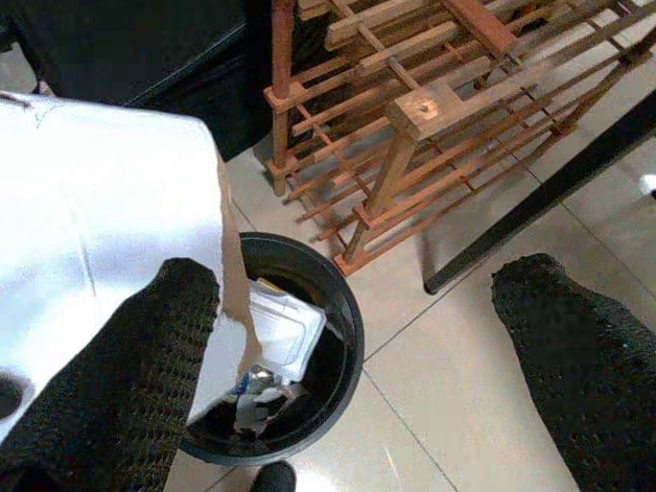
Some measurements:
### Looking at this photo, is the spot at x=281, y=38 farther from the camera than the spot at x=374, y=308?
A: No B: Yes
A

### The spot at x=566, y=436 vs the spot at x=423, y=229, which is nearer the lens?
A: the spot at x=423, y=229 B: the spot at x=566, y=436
B

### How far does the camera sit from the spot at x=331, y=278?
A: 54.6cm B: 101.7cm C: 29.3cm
A

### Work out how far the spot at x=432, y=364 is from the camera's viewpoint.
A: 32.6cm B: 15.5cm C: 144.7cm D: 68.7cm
D

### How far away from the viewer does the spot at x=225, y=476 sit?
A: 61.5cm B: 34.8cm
A

